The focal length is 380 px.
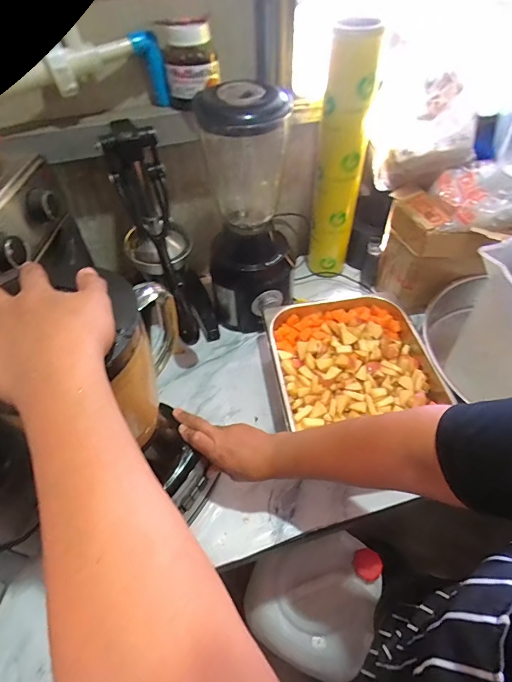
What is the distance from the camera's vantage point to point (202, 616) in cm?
16.2

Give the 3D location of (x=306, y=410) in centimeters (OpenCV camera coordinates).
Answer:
(8.1, 11.2, 60.4)

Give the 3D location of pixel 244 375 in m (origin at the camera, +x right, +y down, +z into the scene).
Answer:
(-0.023, 0.068, 0.729)

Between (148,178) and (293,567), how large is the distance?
0.849 metres

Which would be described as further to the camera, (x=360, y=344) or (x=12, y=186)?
(x=360, y=344)

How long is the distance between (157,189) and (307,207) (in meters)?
0.349

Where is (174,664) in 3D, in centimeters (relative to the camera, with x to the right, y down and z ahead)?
(-3.1, 12.3, 14.3)

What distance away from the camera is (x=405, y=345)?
2.190 ft

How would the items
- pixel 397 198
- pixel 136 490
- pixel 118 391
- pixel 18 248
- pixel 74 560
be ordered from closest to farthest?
pixel 74 560, pixel 136 490, pixel 118 391, pixel 18 248, pixel 397 198

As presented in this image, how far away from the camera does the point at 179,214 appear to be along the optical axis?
0.838m

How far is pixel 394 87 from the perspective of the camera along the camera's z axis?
753mm

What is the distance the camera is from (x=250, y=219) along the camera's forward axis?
627mm

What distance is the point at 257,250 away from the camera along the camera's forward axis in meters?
0.696

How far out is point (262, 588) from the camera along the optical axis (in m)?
0.845

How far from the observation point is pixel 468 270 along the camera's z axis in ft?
2.162

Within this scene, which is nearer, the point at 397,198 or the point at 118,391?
the point at 118,391

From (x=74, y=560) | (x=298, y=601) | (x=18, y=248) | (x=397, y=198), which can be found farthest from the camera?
(x=298, y=601)

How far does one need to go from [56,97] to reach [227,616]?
73.6 cm

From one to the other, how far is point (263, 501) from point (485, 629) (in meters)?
0.406

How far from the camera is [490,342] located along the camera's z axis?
558mm

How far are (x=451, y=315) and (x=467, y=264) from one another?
16.2cm

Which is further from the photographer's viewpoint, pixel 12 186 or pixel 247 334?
pixel 247 334

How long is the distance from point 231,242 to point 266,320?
0.504 ft
